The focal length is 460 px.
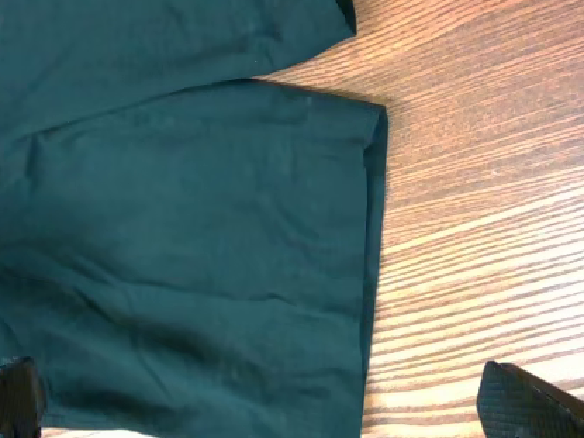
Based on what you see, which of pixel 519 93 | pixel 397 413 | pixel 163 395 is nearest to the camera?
pixel 519 93

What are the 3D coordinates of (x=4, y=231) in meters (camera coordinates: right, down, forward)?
(-0.247, 0.011, 0.380)

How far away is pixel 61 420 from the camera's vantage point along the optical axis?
394 mm

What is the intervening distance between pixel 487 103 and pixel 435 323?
151 millimetres

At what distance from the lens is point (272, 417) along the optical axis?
1.174 ft

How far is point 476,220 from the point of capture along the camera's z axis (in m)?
0.307

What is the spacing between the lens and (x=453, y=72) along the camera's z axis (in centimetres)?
29.4

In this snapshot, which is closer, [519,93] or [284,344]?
[519,93]

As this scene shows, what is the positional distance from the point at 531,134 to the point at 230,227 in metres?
0.210

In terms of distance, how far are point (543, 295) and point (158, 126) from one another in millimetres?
292

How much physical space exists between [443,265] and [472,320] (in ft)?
0.140

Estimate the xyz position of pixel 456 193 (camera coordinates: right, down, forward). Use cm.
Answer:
(10.8, -1.7, 30.6)

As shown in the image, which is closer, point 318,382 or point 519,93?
point 519,93

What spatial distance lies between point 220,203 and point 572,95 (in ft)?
0.784

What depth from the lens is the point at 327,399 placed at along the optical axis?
13.71 inches

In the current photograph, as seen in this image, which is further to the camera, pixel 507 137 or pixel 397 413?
pixel 397 413

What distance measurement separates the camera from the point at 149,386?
374mm

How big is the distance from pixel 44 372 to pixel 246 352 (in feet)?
0.629

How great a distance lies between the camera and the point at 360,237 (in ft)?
1.059

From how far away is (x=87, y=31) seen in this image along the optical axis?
0.334m

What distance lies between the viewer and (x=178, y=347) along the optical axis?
1.195ft

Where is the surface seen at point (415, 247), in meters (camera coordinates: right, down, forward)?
(0.084, 0.019, 0.317)

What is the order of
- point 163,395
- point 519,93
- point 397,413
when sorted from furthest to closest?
1. point 163,395
2. point 397,413
3. point 519,93
